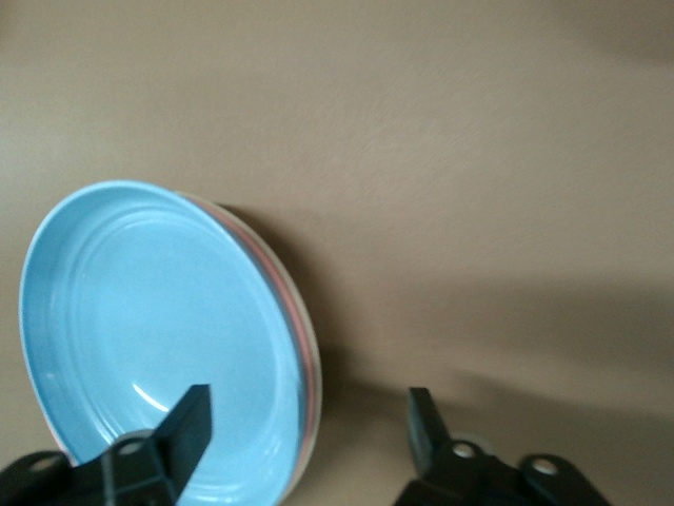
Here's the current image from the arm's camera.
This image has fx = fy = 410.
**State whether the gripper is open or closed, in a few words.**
The gripper is open.

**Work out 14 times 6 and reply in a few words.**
84

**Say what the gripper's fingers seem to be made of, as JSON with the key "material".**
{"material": "plastic"}

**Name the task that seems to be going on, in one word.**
grasping

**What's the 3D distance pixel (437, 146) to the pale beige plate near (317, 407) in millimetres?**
About 137 millimeters.

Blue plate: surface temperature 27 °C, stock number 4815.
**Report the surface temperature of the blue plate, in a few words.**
27 °C

